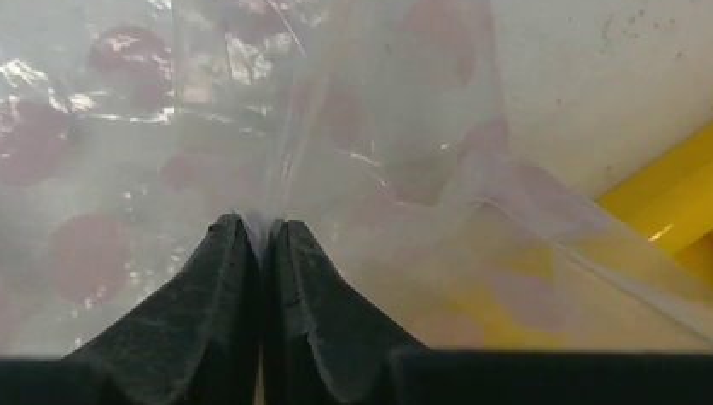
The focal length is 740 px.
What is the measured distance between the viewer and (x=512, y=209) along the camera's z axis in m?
0.267

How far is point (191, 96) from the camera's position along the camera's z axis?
9.62 inches

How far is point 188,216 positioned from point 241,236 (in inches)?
4.71

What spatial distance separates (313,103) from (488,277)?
0.081 meters

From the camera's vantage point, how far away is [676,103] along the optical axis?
277 mm

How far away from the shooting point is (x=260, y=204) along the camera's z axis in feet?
0.850

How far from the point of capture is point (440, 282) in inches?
10.20

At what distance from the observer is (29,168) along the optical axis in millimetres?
238

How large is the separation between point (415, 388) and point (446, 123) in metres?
0.230

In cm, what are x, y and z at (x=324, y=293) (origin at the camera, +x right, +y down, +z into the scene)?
(-0.5, 1.2, 10.1)

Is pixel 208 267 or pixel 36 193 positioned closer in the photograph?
pixel 208 267

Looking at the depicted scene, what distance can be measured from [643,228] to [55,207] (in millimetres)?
185

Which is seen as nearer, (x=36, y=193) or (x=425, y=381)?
(x=425, y=381)

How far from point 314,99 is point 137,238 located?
0.254 ft

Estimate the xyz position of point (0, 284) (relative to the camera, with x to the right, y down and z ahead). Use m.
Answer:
(-0.122, 0.028, 0.244)

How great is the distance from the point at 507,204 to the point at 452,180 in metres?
0.021

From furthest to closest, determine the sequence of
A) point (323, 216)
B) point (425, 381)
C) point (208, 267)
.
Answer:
1. point (323, 216)
2. point (208, 267)
3. point (425, 381)

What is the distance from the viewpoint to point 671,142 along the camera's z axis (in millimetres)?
280

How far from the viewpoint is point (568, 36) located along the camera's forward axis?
0.867 ft

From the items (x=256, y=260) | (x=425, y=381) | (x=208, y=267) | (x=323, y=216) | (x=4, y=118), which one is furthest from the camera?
(x=323, y=216)

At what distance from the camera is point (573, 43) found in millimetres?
265

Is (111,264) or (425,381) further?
(111,264)

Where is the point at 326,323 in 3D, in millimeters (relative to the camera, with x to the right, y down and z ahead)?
(-4, 14, 91)
